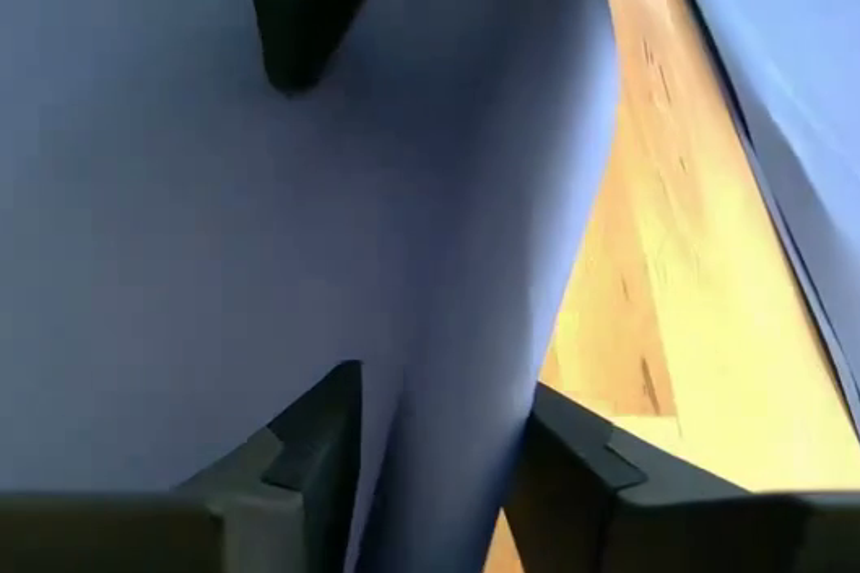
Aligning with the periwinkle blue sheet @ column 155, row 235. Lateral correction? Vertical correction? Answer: Roughly 6.9 cm to the left and 2.2 cm up.
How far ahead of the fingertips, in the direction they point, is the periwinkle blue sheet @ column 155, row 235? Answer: About 4.0 cm.
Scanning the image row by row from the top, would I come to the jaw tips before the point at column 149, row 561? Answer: Yes.
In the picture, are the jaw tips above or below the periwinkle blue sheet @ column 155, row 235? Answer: The jaw tips appear below the periwinkle blue sheet @ column 155, row 235 in the picture.
